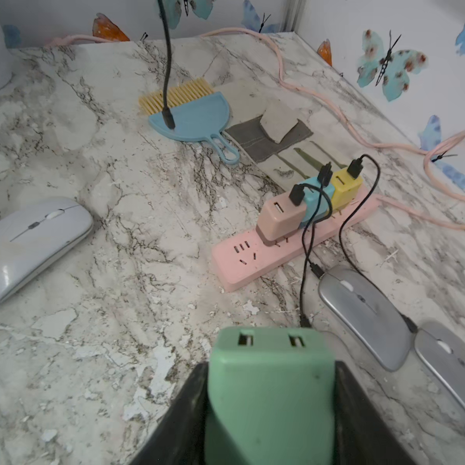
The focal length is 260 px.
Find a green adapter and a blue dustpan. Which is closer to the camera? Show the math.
Green adapter: pixel (270, 374), depth ~ 7.5 cm
Blue dustpan: pixel (201, 117), depth ~ 37.8 cm
Comparison: 7.5 < 37.8
Closer: green adapter
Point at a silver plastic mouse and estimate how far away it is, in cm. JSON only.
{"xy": [17, 248], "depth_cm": 22.0}
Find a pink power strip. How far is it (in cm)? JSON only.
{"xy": [244, 259], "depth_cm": 26.0}
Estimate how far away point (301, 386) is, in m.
0.08
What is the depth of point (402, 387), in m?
0.26
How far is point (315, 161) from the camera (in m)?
0.39
